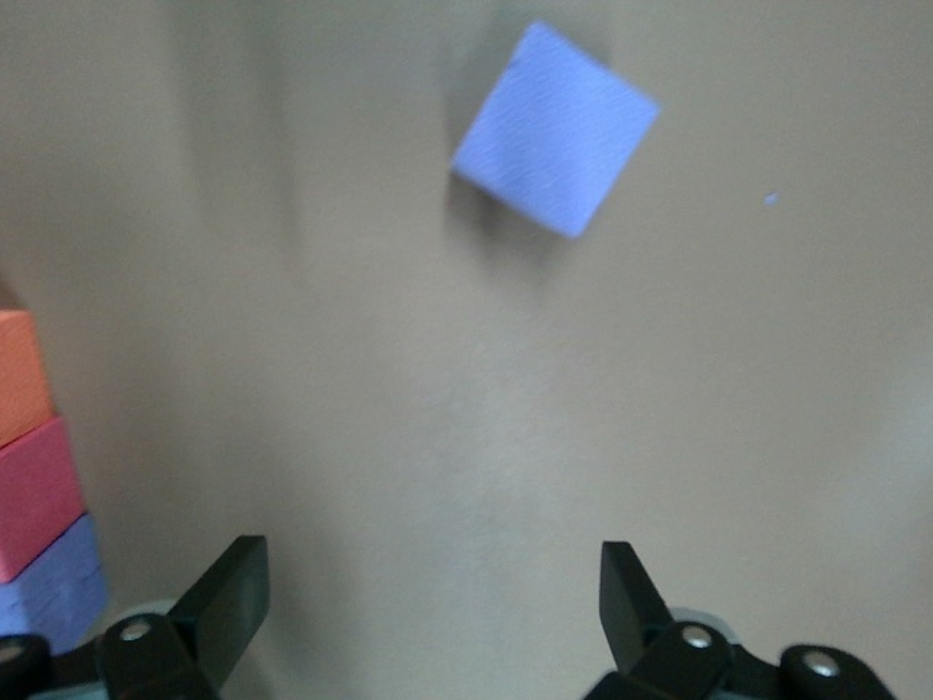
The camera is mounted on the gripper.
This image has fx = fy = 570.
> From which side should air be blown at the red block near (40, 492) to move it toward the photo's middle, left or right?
left
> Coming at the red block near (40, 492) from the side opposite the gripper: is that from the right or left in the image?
left
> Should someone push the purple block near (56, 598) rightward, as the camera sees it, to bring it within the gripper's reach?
yes
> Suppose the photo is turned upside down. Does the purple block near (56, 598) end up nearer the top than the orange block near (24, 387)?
yes
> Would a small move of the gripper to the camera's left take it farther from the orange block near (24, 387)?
no
